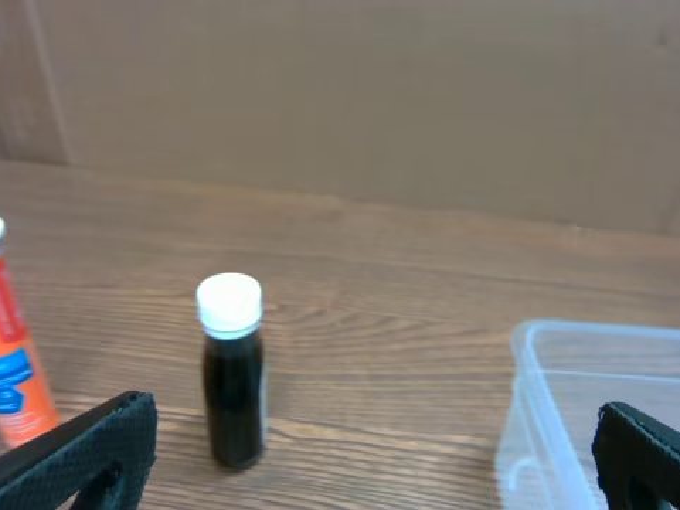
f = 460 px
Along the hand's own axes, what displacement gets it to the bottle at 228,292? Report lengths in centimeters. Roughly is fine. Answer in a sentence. It's 7 centimetres to the left, 4 centimetres down and 13 centimetres forward.
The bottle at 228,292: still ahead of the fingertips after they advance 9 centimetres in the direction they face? yes
